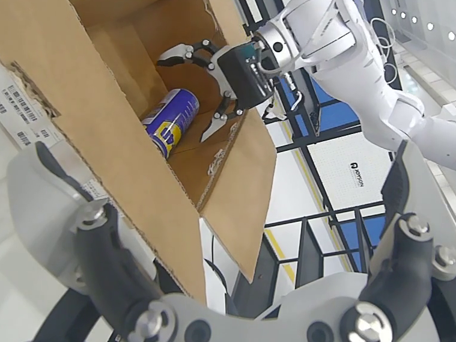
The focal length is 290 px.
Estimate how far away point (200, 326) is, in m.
0.06
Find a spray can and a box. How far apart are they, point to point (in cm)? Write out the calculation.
Spray can: pixel (166, 123), depth ≈ 43.5 cm
Box: pixel (83, 46), depth ≈ 20.1 cm
Difference across the image ≈ 5.0 cm
Depth difference = 43.5 − 20.1 = 23.4 cm
Distance = √(difference across the image² + depth difference²) = √(5.0² + 23.4²) = 23.9 cm
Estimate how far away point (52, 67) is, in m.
0.15
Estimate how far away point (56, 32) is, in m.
0.17
